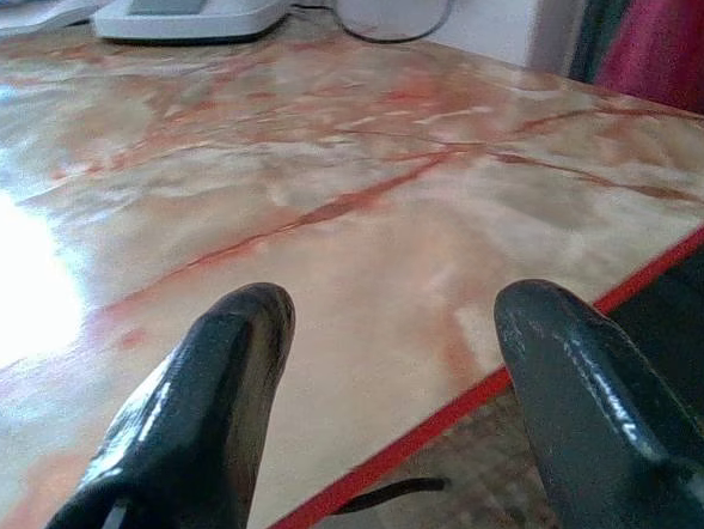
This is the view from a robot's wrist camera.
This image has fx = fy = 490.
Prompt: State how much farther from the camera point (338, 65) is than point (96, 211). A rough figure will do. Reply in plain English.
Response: Approximately 8 inches.

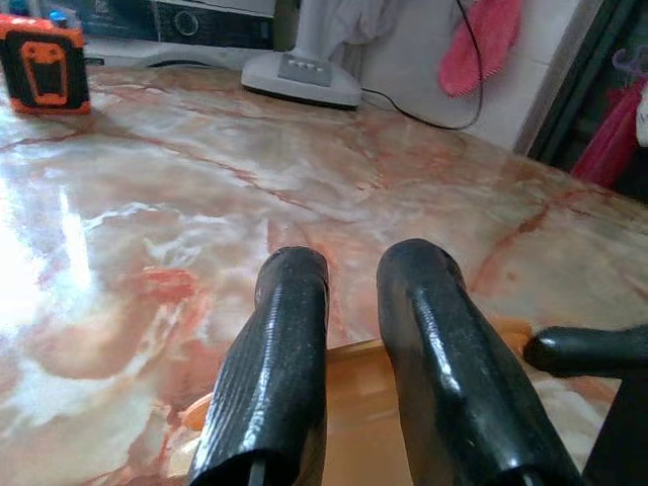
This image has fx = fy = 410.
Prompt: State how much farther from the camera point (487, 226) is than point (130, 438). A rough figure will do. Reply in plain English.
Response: Approximately 10 inches.

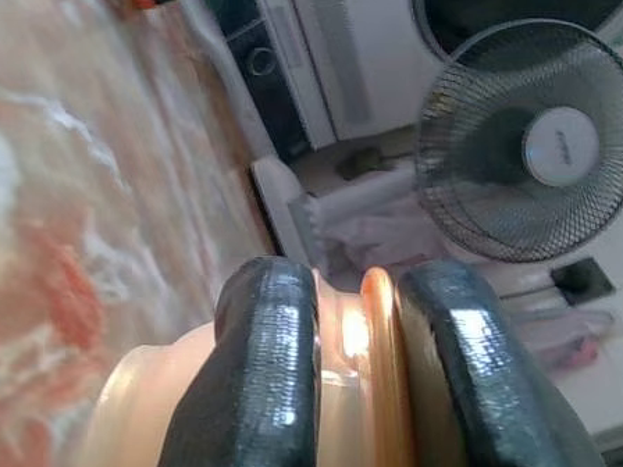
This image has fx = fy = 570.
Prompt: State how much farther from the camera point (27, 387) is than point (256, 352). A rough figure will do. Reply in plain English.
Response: Approximately 3 inches.

